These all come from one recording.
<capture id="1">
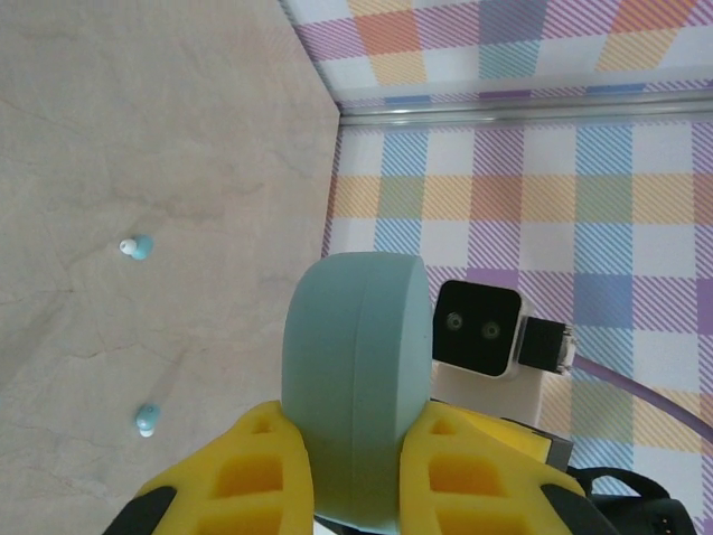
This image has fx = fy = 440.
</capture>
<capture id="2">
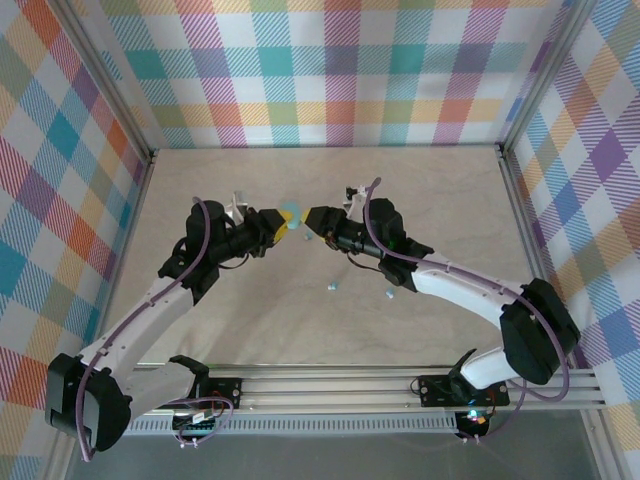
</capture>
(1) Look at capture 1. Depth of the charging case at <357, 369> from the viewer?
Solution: 7.4 centimetres
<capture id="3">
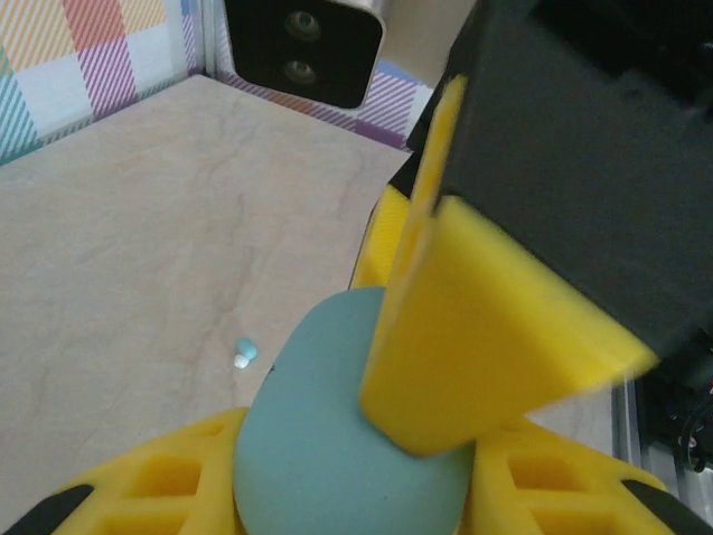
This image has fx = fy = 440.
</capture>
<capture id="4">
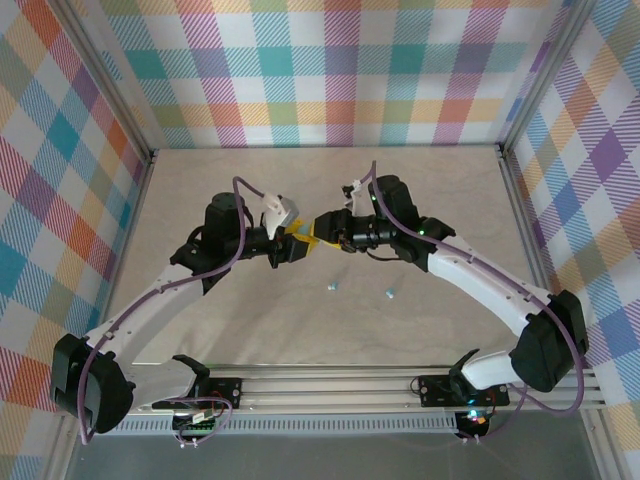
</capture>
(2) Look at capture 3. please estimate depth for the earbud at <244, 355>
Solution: 37.3 centimetres
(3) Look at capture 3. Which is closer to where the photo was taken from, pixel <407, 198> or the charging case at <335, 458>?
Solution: The charging case at <335, 458>
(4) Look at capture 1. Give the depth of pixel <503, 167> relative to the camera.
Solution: 81.6 centimetres
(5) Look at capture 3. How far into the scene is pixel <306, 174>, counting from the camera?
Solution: 59.9 centimetres
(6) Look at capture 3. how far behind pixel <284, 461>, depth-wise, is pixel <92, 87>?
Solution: 53.4 centimetres
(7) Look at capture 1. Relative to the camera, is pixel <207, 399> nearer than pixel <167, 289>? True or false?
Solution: False
